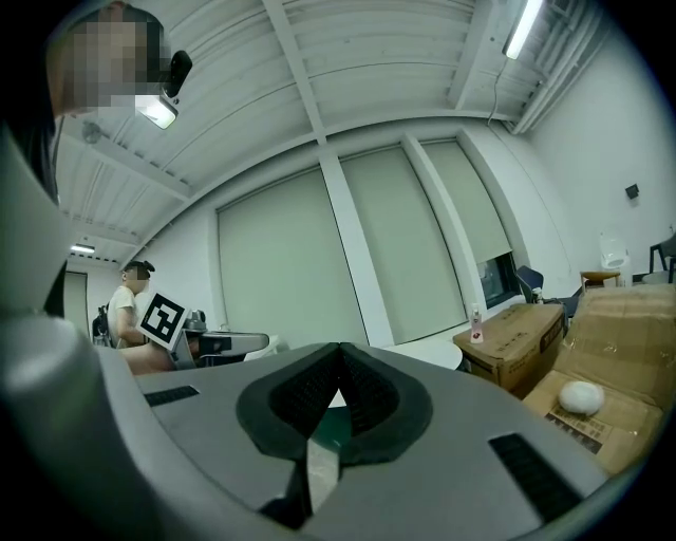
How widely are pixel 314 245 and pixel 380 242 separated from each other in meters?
0.695

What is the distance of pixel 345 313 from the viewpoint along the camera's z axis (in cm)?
153.4

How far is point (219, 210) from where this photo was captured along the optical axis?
195.6cm

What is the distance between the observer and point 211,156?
1.422 m

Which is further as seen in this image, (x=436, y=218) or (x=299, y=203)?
(x=299, y=203)

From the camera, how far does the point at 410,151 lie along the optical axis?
5.102 feet

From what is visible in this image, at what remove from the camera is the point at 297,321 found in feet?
5.219

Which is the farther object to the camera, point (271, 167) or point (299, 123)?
point (271, 167)

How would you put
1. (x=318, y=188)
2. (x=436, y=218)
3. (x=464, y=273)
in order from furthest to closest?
(x=318, y=188) → (x=436, y=218) → (x=464, y=273)

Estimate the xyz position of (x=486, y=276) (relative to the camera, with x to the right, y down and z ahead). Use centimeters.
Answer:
(163.4, 10.9, 137.5)

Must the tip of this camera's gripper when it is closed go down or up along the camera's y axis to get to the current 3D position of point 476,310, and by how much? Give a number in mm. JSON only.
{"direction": "down", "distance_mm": 227}

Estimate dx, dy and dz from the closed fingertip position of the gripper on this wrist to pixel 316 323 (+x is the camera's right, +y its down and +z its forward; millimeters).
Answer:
(-207, 531, 1455)

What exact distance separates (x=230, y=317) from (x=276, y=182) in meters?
1.806

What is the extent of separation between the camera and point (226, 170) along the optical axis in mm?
1592

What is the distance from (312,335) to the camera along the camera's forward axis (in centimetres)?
155.1

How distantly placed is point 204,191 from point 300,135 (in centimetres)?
147.9

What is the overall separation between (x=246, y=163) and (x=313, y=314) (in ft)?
6.274

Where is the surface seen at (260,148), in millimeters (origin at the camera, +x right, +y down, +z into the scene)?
(-918, -1408, 1540)

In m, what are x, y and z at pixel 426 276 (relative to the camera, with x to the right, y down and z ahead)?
(0.893, 0.099, 1.483)

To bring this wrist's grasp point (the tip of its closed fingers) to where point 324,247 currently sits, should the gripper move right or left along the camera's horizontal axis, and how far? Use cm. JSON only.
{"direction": "left", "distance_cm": 12.5}

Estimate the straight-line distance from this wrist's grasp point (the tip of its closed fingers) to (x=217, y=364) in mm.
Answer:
240

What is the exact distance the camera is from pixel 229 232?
6.150 feet

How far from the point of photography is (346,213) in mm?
1503

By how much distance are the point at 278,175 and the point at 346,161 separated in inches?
34.66

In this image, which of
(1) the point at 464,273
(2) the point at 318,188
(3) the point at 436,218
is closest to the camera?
(1) the point at 464,273

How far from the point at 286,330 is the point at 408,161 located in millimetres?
2427

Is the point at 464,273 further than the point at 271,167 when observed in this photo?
No
